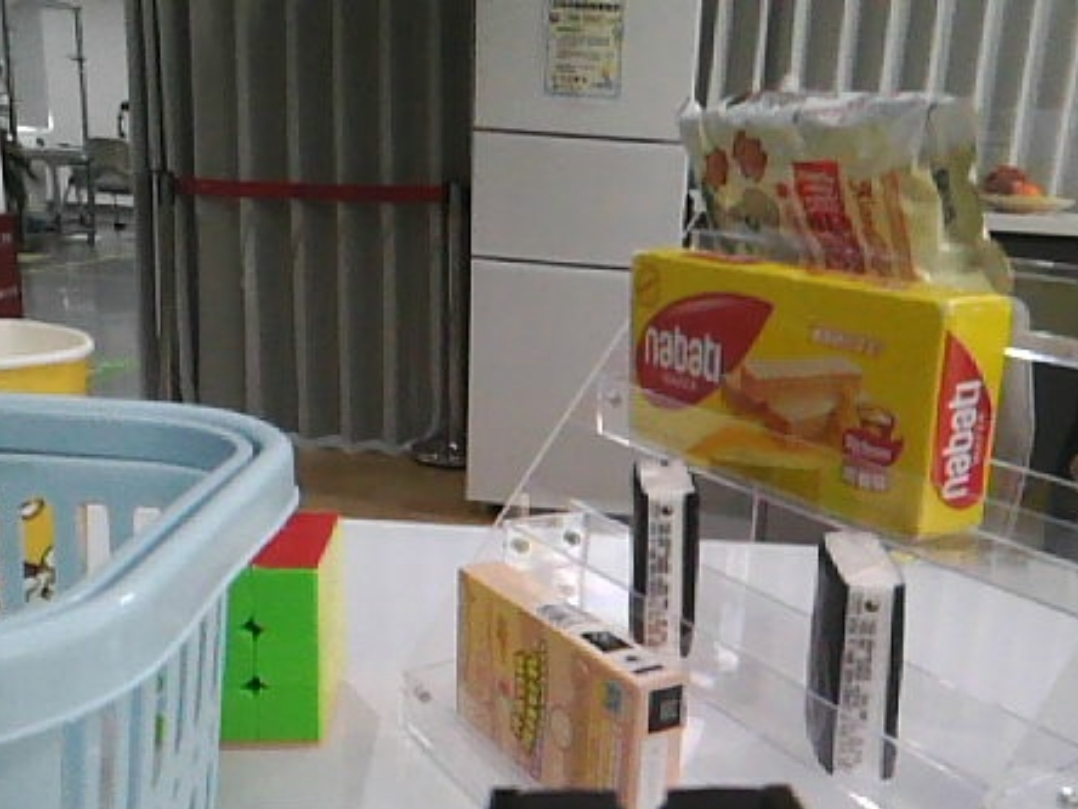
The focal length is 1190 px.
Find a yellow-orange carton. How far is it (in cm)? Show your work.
Location: (836, 389)
Opposite edges: (795, 496), (825, 272)
Apparent size = √((825 − 795)² + (496 − 272)²) = 226 px
True size ≈ 9.3 cm
Distance = focal length × true size ÷ apparent size = 1190 × 9.3 ÷ 226 = 49.0 cm
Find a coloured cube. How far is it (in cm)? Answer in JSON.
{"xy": [285, 596], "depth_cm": 54.8}
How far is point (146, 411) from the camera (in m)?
0.411
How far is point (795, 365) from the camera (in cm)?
49.3
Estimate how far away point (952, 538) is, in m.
0.466
